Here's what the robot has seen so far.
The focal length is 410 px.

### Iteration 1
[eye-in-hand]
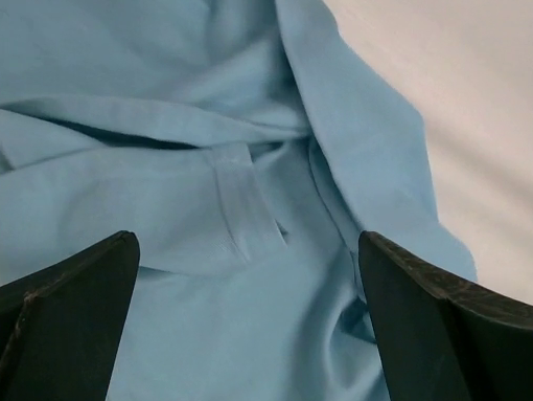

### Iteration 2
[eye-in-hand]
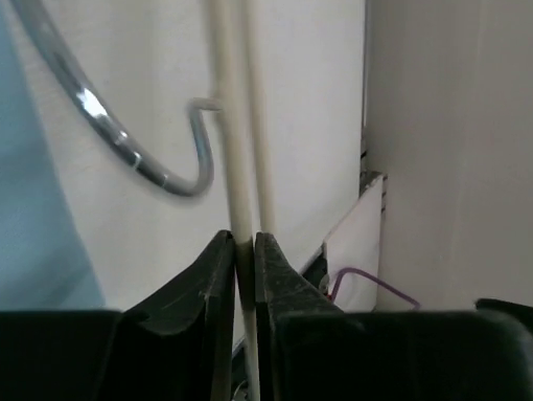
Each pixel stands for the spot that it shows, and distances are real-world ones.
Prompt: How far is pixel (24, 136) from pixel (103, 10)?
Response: 7 centimetres

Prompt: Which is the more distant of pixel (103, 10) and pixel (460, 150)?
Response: Pixel (460, 150)

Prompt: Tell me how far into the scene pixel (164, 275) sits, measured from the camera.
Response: 28 centimetres

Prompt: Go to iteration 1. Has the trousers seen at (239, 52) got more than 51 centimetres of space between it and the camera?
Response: No

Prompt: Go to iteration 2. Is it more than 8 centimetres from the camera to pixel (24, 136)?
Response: Yes

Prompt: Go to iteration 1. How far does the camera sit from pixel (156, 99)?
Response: 32 centimetres

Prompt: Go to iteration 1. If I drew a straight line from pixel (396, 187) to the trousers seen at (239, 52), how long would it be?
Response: 18 centimetres

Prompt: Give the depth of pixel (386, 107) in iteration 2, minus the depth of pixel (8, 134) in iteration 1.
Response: 28 centimetres

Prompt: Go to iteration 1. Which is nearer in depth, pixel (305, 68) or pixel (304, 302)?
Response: Pixel (305, 68)

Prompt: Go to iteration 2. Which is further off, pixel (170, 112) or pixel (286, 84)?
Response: Pixel (286, 84)

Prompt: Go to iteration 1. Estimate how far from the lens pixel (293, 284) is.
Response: 37 centimetres

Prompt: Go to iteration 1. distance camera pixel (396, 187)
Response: 37 centimetres

